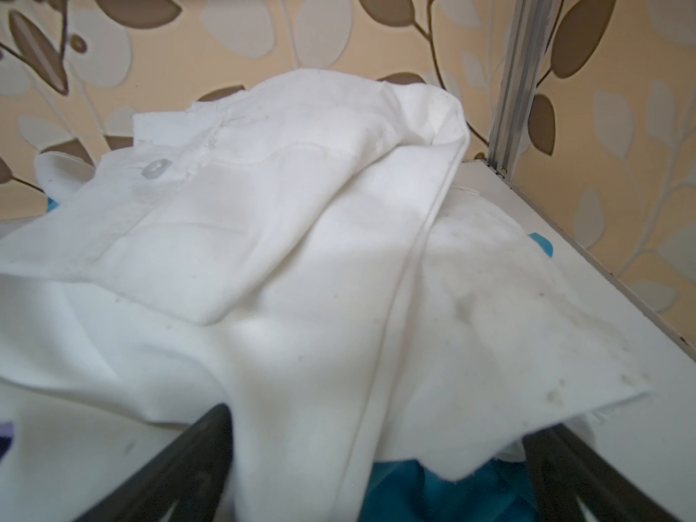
Estimate depth: the surface at [229, 486]. Give it in mm.

89 millimetres

Which one's nearer, the surface at [440, 20] or the surface at [612, 486]?

the surface at [612, 486]

What distance separates the surface at [368, 15] from the camera, in mm?

357 millimetres

